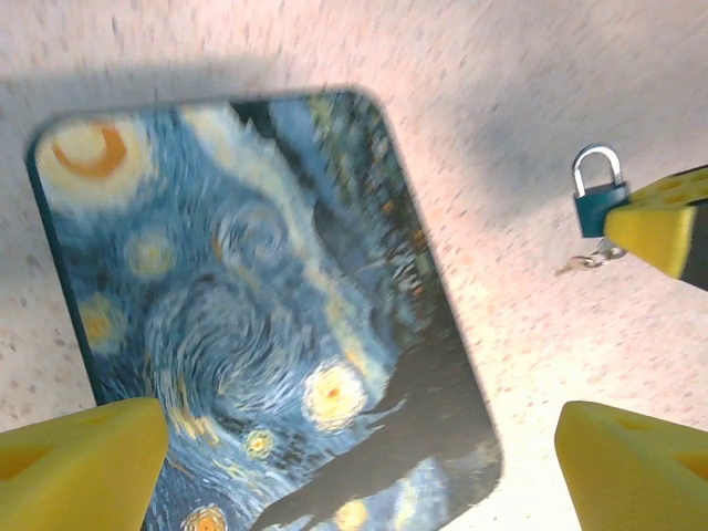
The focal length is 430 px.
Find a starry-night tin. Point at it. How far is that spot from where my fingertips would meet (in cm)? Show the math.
Where the fingertips would meet: pixel (359, 423), depth ≈ 9.3 cm
Starry-night tin: pixel (254, 310), depth ≈ 14.5 cm
Forward = object depth − fingertip depth = 14.5 − 9.3 = 5.2 cm
Right of the fingertips ≈ -3.5 cm
Down from the fingertips ≈ -1.9 cm
Distance = √(forward² + right² + down²) = √(5.2² + (-3.5)² + (-1.9)²) = 6.5 cm
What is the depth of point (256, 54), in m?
0.247
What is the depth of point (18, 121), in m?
0.195
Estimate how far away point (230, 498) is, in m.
0.132
